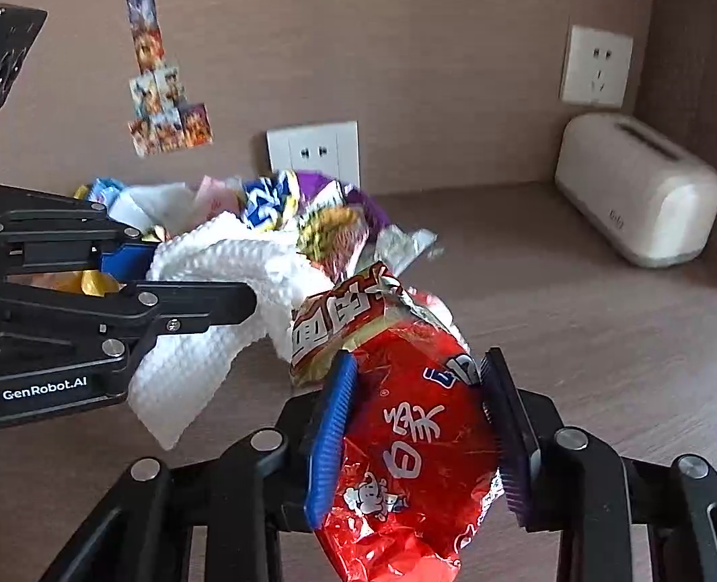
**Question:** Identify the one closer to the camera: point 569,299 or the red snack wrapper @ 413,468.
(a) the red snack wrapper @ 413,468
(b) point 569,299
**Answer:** (a)

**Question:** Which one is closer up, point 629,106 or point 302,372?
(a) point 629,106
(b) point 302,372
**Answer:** (b)

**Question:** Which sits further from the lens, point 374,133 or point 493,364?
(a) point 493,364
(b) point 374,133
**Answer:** (b)

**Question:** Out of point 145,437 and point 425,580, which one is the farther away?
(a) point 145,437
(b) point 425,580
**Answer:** (a)

